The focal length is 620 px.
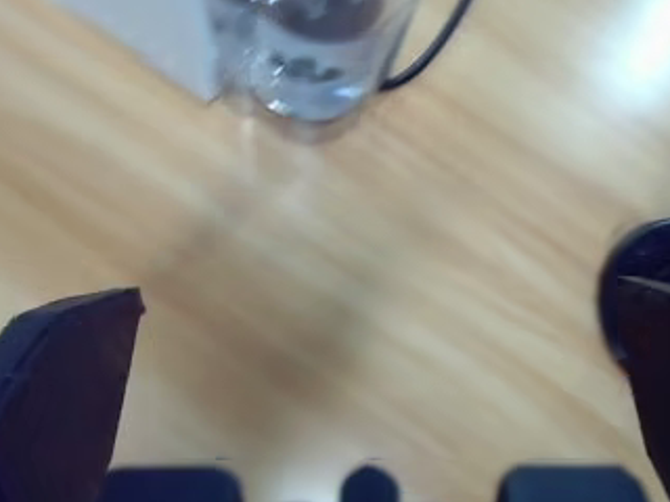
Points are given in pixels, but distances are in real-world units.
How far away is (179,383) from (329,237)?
0.354 feet

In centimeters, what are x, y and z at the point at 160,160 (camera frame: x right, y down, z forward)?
(-9.0, -4.6, 33.5)

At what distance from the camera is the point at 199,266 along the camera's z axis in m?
0.322

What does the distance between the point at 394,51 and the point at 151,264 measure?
162mm

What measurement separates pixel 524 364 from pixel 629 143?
154 mm

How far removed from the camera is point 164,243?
12.71 inches

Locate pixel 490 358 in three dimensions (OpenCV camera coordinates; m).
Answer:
(0.084, 0.058, 0.327)

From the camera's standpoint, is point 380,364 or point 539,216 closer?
point 380,364

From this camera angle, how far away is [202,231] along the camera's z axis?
32.7cm

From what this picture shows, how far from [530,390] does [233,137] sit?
0.688ft

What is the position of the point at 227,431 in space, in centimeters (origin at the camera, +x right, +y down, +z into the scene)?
(-5.3, 8.9, 30.0)

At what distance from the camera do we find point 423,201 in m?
0.347

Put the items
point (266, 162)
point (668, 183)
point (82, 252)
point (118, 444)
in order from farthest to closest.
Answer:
point (668, 183) → point (266, 162) → point (82, 252) → point (118, 444)

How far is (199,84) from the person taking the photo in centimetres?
32.8

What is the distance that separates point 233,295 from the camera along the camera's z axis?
320mm

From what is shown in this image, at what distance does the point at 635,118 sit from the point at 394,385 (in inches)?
8.79

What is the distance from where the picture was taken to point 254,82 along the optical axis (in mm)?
315

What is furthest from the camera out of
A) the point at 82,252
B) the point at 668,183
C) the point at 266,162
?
the point at 668,183

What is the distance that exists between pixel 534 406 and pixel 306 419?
0.403ft

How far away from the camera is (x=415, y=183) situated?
0.350 metres

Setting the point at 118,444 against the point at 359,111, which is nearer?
the point at 118,444

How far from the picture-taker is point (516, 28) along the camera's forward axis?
387mm

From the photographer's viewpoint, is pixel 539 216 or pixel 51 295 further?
pixel 539 216
